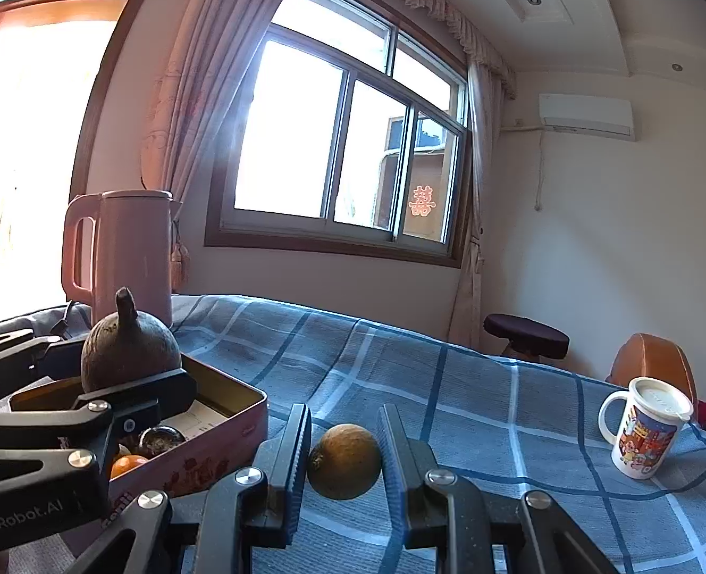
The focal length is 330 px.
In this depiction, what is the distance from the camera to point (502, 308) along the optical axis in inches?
94.10

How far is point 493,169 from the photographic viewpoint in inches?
95.67

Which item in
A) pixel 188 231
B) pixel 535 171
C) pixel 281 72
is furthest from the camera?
pixel 535 171

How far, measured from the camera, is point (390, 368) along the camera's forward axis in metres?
0.399

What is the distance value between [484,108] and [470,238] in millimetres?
1009

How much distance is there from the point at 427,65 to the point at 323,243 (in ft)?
5.371

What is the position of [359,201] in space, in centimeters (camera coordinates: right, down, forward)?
(3.9, -47.1, 176.6)

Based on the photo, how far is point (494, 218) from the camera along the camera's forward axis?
2446 millimetres

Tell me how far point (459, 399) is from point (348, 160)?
1.523m

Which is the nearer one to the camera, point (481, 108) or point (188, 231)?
point (188, 231)

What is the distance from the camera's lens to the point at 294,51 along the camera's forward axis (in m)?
1.270

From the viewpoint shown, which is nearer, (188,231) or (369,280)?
(188,231)

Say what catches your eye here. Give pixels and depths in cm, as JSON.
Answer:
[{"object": "box", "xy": [226, 437], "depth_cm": 20.2}, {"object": "small brown round fruit", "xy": [344, 468], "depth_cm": 9.1}]

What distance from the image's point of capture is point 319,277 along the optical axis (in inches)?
60.42

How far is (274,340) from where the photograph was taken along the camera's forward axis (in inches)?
17.35

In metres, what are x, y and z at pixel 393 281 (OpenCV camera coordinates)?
(0.233, -0.036, 1.896)

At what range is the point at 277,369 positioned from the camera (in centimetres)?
38.8

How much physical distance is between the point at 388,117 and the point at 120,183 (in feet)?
4.873
